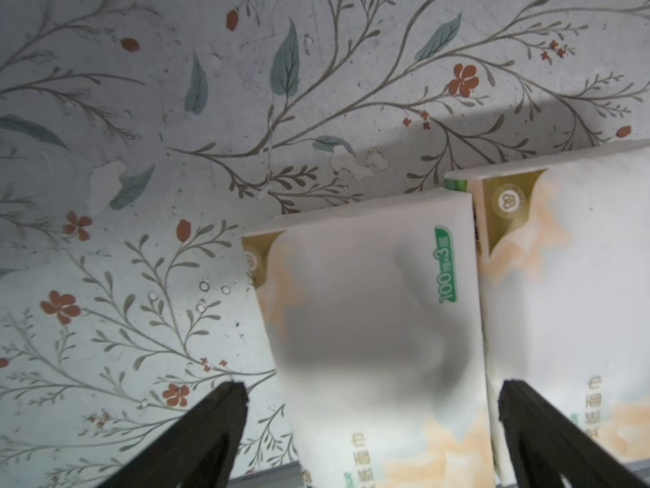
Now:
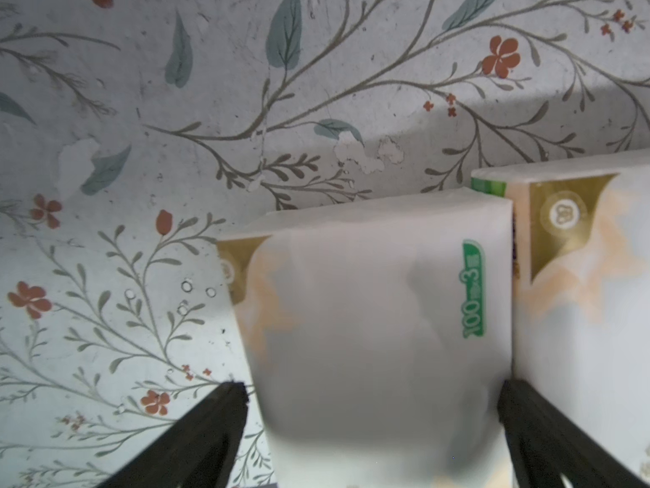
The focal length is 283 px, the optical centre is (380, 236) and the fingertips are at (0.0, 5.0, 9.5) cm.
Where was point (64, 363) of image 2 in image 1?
[91, 364]
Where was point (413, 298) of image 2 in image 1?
[399, 274]
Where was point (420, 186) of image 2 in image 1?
[404, 188]
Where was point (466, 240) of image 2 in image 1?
[437, 225]
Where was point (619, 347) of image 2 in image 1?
[562, 302]
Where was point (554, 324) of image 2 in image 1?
[508, 287]
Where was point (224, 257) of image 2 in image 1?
[248, 249]
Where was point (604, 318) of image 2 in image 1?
[545, 279]
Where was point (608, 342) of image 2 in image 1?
[553, 299]
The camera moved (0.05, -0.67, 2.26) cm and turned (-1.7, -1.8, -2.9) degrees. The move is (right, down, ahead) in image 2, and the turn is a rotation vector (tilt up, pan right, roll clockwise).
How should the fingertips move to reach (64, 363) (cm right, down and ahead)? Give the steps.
Same point in image 1: (91, 364)
Lens distortion: small
Corrected for the turn = (91, 364) rotated by (1.7, 1.8, 2.9) degrees = (106, 336)
Shift in x = 106 − 64 = 42 px
Pixels from centre = 106 − 380 = -274 px
Depth = (focal length × move right − pixels from centre × move ahead) / shift = (283 × 0.05 − (-274) × 2.26) / 42 = (14.15 − (-619.24)) / 42 = 633.39 / 42 = 15.1 cm
Right of the camera ≈ -16.9 cm
Down from the camera ≈ 6.4 cm
From the fingertips = (right, down, depth) − fingertips = (-16.9, 6.4, 15.1) − (0.0, 5.0, 9.5) = (-16.9, 1.4, 5.6) cm
Between the fingers? no
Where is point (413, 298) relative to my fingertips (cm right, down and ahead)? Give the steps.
Same point in image 1: (399, 274)
Lens distortion: small
Corrected for the turn = (399, 274) rotated by (1.7, 1.8, 2.9) degrees = (406, 267)
Shift in y = 267 − 298 = -31 px
Pixels from centre = 267 − 236 = 31 px
Depth = (focal length × move down − pixels from centre × move ahead) / shift = (283 × (-0.67) − 31 × 2.26) / (-31) = (-189.61 − 70.06) / (-31) = -259.67 / (-31) = 8.4 cm
Right of the camera = (x − centre x) × depth / focal length = (413 − 380) × 8.4 / 283 = 1.0 cm
Down from the camera = (y − centre y) × depth / focal length = (298 − 236) × 8.4 / 283 = 1.8 cm
From the fingertips = (right, down, depth) − fingertips = (1.0, 1.8, 8.4) − (0.0, 5.0, 9.5) = (1.0, -3.2, -1.1) cm
Between the fingers? no
